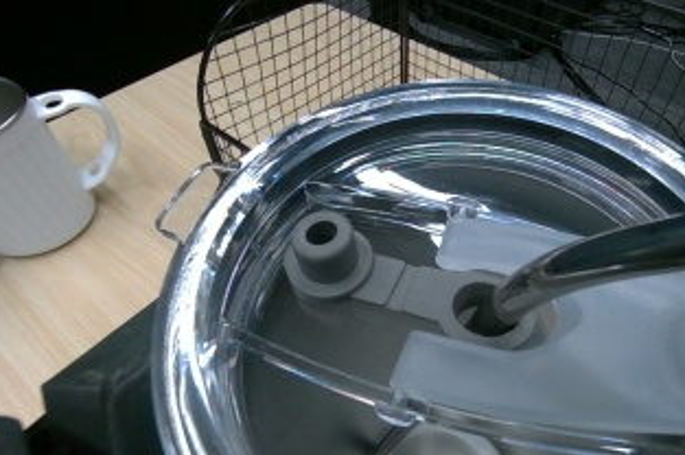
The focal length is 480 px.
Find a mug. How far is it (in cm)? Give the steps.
Pixel: (25, 204)
Endpoints: (36, 97), (36, 252)
Apparent size = 252 − 97 = 155 px
Actual size ≈ 11.1 cm
Depth = focal length × actual size ÷ apparent size = 480 × 11.1 ÷ 155 = 34.4 cm
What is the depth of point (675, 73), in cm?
171.2
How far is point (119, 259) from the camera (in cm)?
35.7
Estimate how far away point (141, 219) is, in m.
0.382
